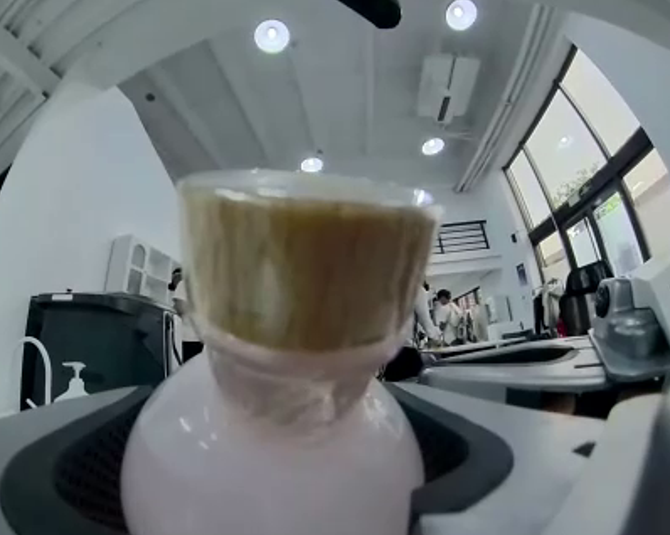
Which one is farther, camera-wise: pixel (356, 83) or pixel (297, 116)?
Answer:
pixel (297, 116)
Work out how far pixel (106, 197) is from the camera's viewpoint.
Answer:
177 cm
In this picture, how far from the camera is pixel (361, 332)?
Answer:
6 cm
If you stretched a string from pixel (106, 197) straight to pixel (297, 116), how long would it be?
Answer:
503 cm
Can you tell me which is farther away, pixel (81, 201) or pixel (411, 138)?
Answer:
pixel (411, 138)
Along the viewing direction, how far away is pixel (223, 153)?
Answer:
606 cm
